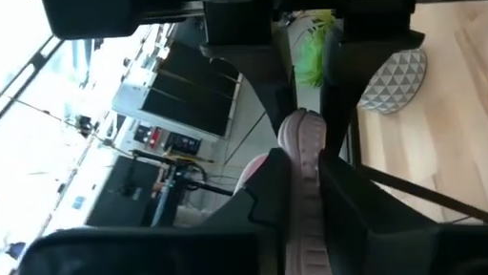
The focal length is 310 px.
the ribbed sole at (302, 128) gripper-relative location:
right by 0 mm; up by 13 mm; forward by 2 mm
